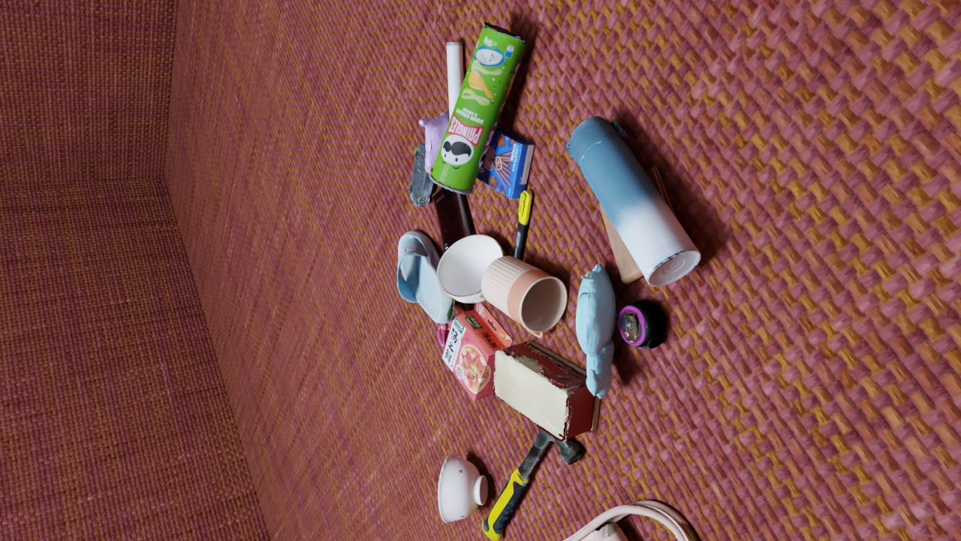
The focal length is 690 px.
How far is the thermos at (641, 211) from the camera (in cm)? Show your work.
Edge pixels: (579, 124), (677, 280)
True span parallel to the image plane: about 21.3 cm
Span in pixels = sqrt((677 - 579)^2 + (280 - 124)^2) = 184 px
Depth = focal length * true span / span in pixels = 690 * 21.3 / 184 = 79.9 cm
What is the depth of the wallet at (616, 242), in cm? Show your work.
Edge pixels: (656, 167), (624, 283)
True span parallel to the image plane: about 14.6 cm
Span in pixels = sqrt((656 - 624)^2 + (283 - 167)^2) = 120 px
Depth = focal length * true span / span in pixels = 690 * 14.6 / 120 = 84.0 cm
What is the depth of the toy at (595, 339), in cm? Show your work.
Edge pixels: (598, 263), (597, 398)
True span parallel to the image plane: about 17.0 cm
Span in pixels = sqrt((598 - 597)^2 + (398 - 263)^2) = 135 px
Depth = focal length * true span / span in pixels = 690 * 17.0 / 135 = 86.9 cm
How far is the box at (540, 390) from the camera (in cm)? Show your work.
Edge pixels: (494, 353), (598, 423)
True span parallel to the image plane: about 18.0 cm
Span in pixels = sqrt((598 - 494)^2 + (423 - 353)^2) = 125 px
Depth = focal length * true span / span in pixels = 690 * 18.0 / 125 = 99.4 cm
